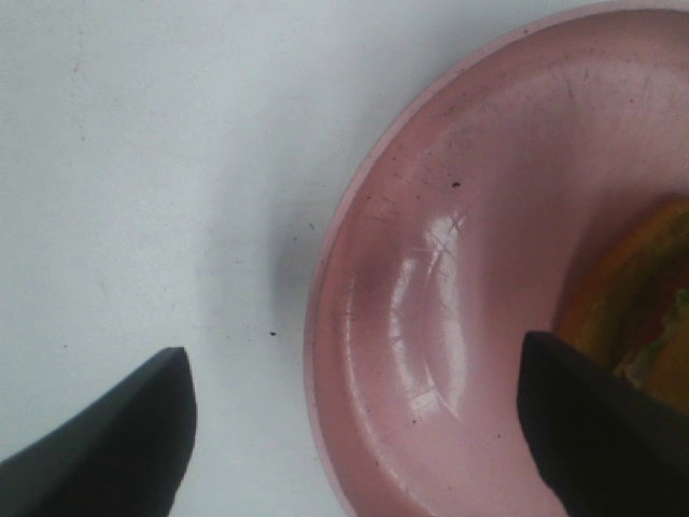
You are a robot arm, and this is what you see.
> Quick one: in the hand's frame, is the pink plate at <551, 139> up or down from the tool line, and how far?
Up by 1.5 inches.
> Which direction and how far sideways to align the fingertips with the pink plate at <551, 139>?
Right by 2.8 inches.
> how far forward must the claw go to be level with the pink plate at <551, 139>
3.1 inches.
